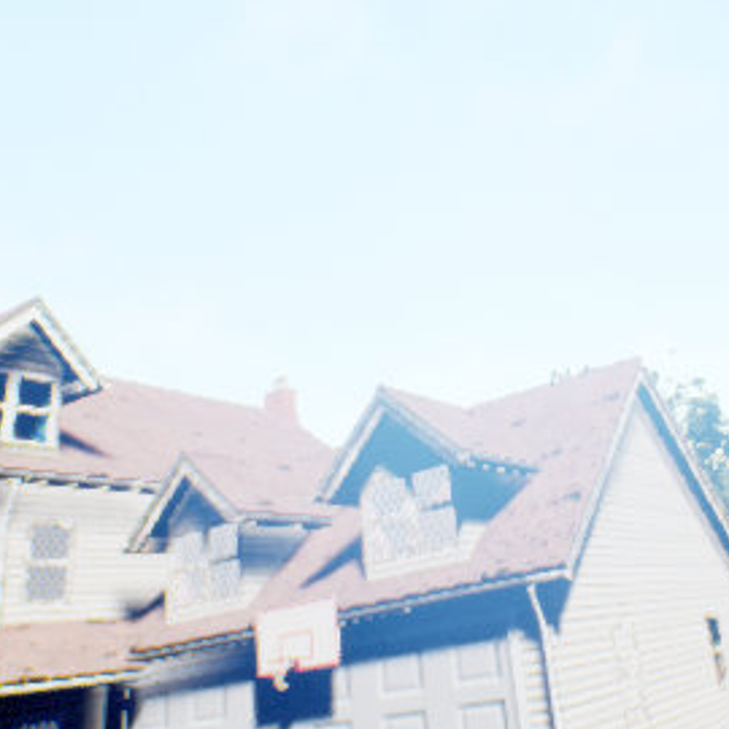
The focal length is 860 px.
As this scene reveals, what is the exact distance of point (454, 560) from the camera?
1489cm

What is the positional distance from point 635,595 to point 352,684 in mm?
5271

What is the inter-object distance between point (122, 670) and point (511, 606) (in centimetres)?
818

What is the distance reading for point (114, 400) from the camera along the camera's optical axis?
25513 mm

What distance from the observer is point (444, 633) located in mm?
14580

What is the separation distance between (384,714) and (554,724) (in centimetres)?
320

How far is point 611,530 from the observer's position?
52.4ft

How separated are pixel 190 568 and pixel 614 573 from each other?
8.50m

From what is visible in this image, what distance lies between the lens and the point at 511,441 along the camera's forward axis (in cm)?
1717

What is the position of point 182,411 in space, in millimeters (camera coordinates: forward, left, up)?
(27344, 5036, -1200)

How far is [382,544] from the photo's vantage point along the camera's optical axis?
54.0 feet

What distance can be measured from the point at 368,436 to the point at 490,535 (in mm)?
2779

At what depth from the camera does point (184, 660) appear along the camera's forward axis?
18.1 m

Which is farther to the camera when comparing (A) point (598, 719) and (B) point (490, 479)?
(B) point (490, 479)

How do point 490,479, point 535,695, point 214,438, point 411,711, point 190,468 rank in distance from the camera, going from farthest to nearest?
point 214,438
point 190,468
point 490,479
point 411,711
point 535,695

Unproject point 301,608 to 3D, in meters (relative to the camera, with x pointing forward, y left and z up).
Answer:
(15.90, 0.88, -4.07)

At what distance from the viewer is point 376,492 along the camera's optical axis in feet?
54.8

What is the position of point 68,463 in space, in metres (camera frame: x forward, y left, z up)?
(19.91, 5.87, -1.88)

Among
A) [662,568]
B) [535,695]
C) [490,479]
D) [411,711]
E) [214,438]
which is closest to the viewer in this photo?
[535,695]

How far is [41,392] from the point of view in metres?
20.7

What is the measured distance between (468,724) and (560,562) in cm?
295

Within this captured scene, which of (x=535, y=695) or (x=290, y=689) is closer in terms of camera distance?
(x=535, y=695)

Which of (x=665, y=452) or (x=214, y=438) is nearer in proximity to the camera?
(x=665, y=452)
